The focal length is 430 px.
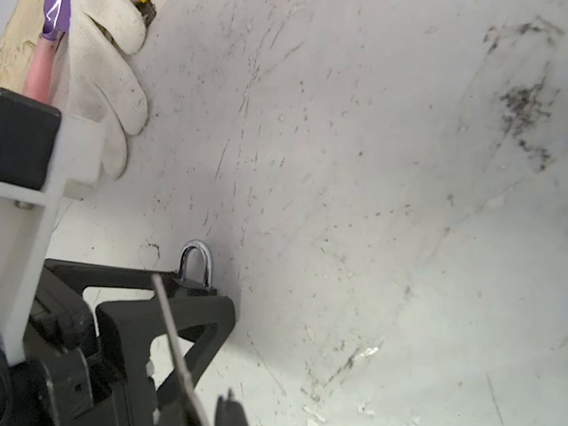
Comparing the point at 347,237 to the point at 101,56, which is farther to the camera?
the point at 101,56

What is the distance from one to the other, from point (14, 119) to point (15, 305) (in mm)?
65

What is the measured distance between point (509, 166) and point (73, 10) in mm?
320

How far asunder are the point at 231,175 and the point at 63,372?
131 mm

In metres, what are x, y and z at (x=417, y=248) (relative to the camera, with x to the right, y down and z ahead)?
(0.048, 0.012, 0.180)

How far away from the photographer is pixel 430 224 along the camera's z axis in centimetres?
17.7

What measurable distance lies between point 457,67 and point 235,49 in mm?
120

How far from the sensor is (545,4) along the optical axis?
6.27 inches

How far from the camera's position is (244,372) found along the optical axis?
0.744ft

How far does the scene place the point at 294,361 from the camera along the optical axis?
0.688 ft

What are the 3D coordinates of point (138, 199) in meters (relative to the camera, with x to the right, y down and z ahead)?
(-0.103, -0.009, 0.291)

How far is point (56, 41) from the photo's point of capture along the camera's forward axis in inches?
14.23

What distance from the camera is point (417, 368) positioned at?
0.178 meters

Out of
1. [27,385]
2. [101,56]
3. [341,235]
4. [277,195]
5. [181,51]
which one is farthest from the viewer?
[101,56]

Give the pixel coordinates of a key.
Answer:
(176,345)

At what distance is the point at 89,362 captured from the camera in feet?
0.529

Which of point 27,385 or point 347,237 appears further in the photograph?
point 347,237

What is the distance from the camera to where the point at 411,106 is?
0.183 meters
